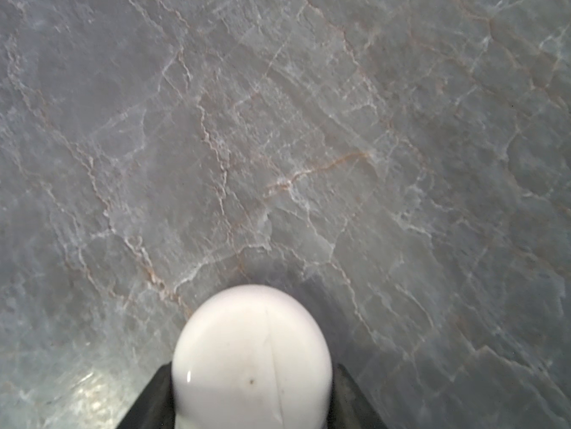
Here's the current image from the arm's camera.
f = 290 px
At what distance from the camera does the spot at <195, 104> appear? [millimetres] 119 mm
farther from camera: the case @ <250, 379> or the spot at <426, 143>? The spot at <426, 143>
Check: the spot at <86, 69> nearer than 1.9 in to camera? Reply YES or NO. NO
